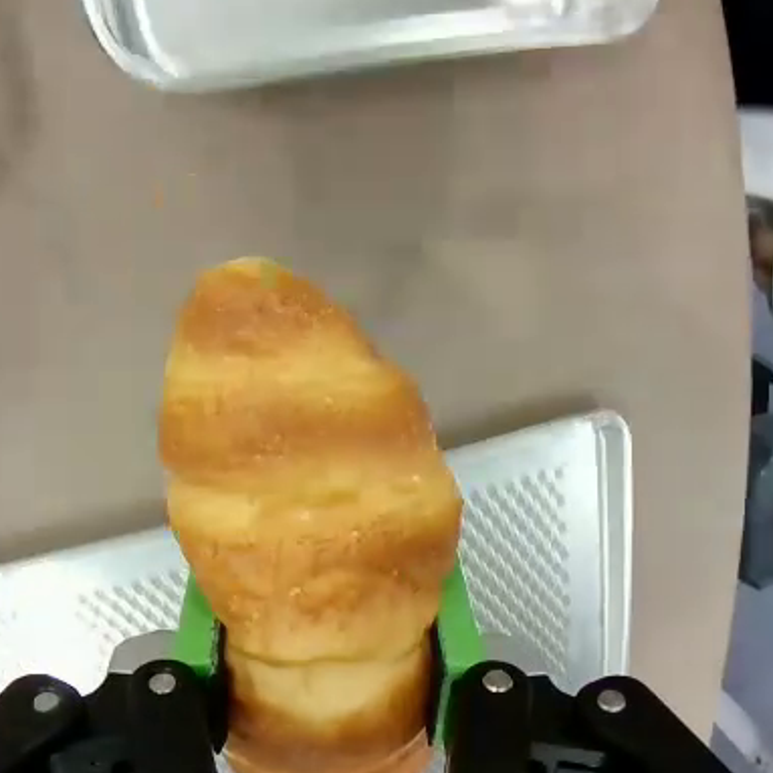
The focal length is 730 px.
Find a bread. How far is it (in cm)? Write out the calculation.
Location: (305, 469)
Edge pixels: (189, 571), (459, 530)
Apparent size = √((459 - 189)² + (571 - 530)²) = 273 px
True size ≈ 4.5 cm
Depth = focal length · true size / apparent size = 730 · 4.5 / 273 = 12.0 cm
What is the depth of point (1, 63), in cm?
22.3
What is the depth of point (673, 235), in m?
0.290
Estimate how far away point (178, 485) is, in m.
0.117
